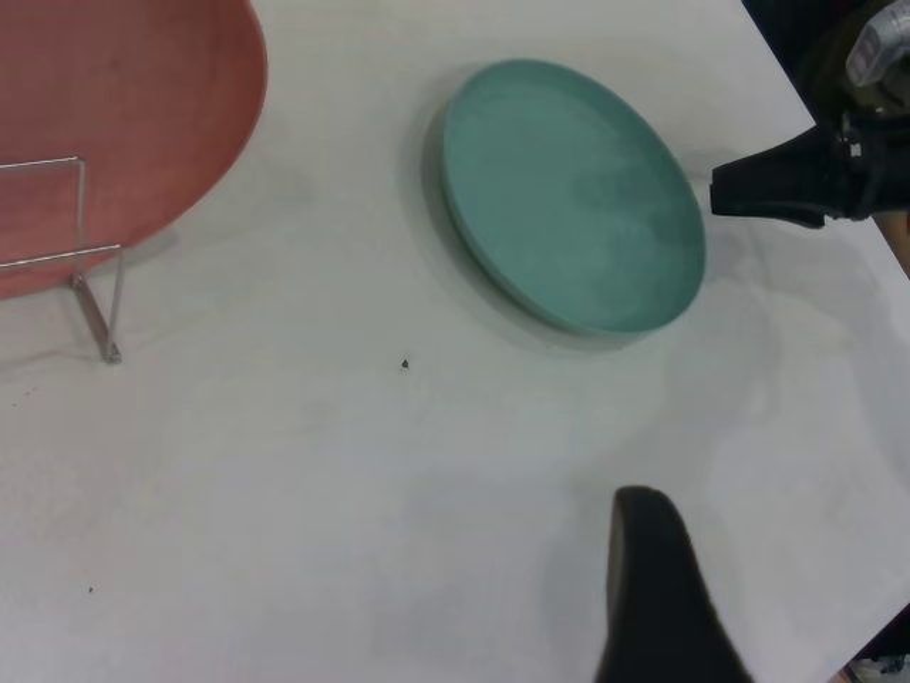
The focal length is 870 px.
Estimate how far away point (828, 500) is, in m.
0.562
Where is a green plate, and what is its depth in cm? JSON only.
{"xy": [573, 205], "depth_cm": 55.2}
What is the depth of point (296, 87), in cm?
48.8
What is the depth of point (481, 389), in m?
0.465
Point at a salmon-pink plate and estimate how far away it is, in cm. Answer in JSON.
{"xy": [147, 88], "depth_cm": 34.8}
